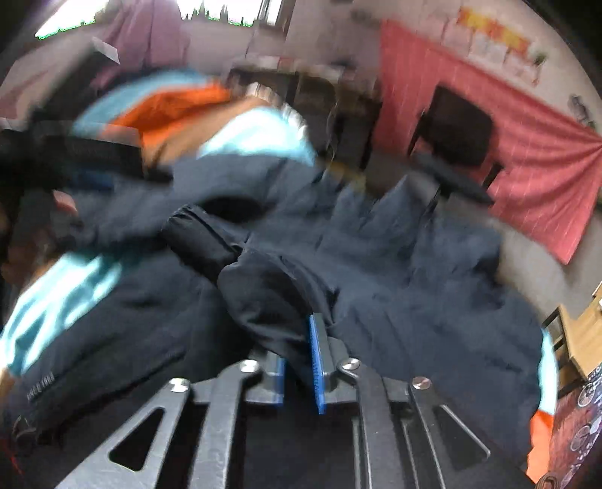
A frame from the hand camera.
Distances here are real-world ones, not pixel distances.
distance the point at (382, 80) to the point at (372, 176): 79.1 centimetres
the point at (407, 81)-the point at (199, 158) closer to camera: the point at (199, 158)
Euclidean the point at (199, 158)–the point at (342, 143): 169.3 centimetres
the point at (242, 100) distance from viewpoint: 49.9 centimetres
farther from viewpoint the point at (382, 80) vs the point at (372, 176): the point at (372, 176)
